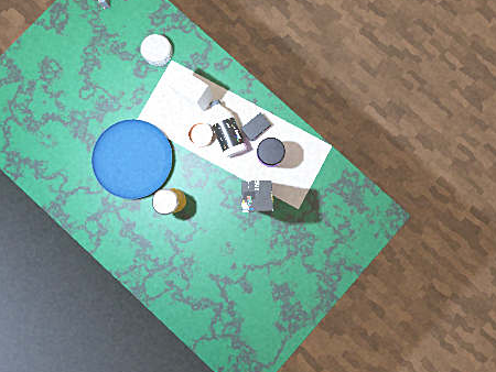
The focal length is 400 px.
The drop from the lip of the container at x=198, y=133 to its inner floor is 1.0 inches.
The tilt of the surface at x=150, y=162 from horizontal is 0°.
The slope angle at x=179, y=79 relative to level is 0°.
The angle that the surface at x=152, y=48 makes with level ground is 0°.
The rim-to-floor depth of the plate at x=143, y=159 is 0.8 inches.
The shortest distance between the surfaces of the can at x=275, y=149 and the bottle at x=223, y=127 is 1.1 inches.
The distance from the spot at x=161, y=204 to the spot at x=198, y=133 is 9.3 inches.
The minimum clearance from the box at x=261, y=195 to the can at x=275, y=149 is 1.5 inches.
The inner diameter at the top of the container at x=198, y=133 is 2.4 inches.
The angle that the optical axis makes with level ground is 88°.
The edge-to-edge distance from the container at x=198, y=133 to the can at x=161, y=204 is 5.1 inches.
